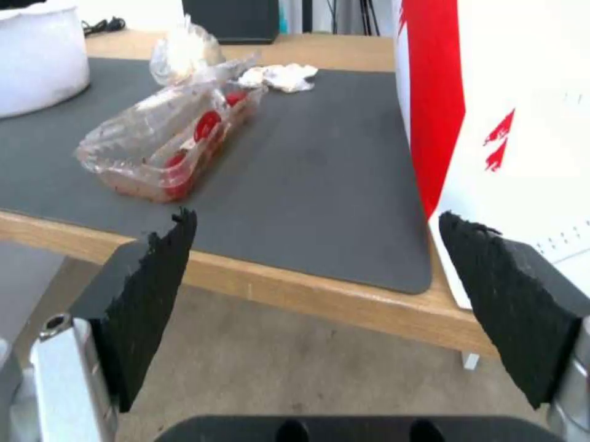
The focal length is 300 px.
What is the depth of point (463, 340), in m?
0.195
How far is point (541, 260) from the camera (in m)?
0.090
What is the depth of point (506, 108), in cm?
13.8
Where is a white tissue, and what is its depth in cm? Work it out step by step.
Location: (287, 78)
Endpoints: (278, 65), (278, 88)
Apparent size = 88 − 65 = 23 px
True size ≈ 3.4 cm
Depth = focal length × true size ÷ apparent size = 300 × 3.4 ÷ 23 = 44.3 cm
